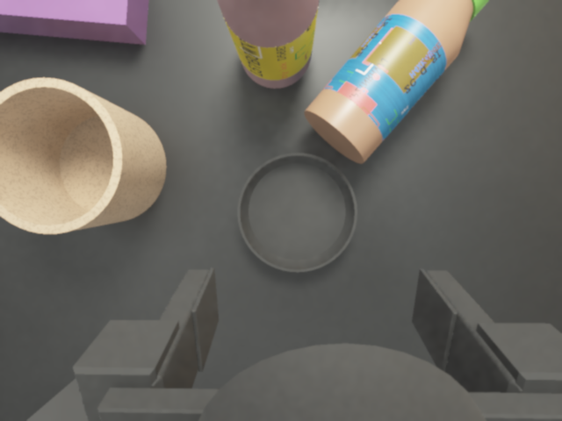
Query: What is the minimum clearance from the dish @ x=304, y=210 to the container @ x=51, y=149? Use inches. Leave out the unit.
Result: 2.0
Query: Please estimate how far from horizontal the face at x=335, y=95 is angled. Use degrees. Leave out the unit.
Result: 37
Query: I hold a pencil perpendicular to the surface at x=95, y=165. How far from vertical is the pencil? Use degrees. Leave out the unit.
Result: 0
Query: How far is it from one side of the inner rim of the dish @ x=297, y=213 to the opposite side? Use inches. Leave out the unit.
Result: 2.7
